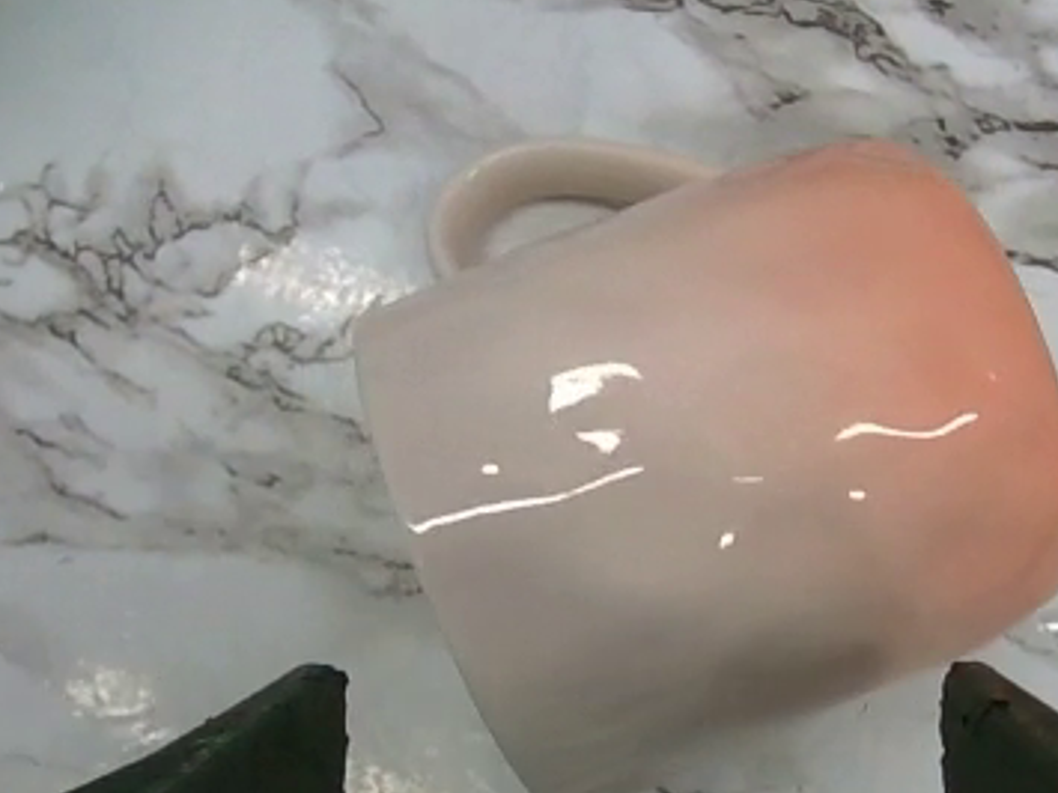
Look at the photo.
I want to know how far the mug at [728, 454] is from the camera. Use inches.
I'd estimate 5.9in.
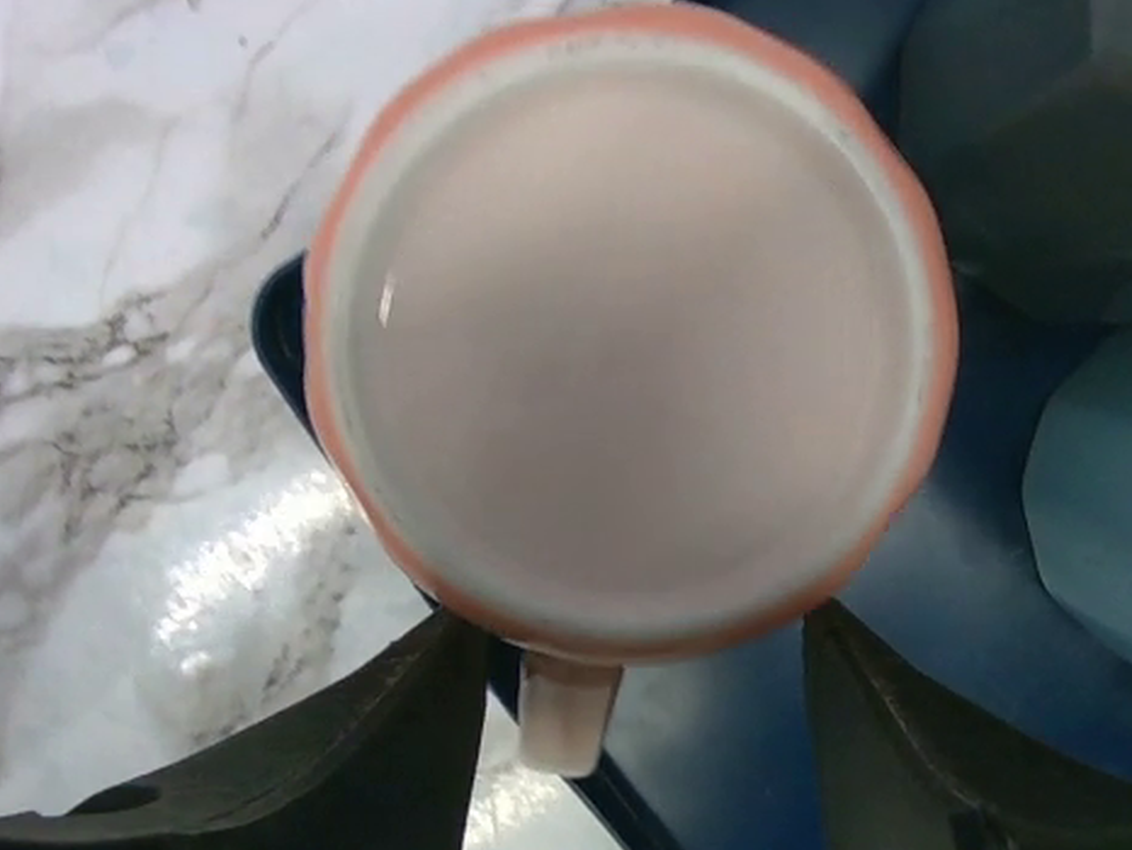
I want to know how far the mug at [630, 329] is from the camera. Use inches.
I'd estimate 4.4in.
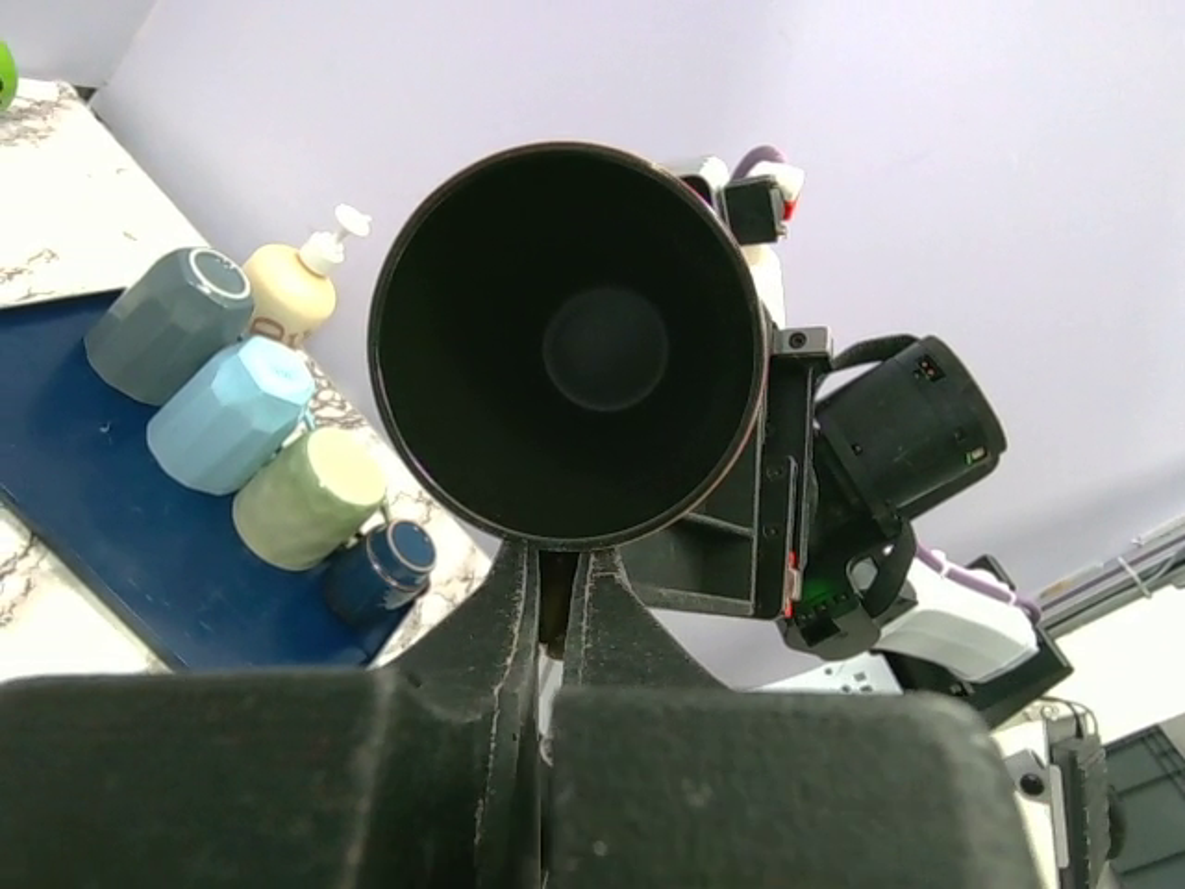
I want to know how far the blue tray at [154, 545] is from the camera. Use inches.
I'd estimate 19.4in.
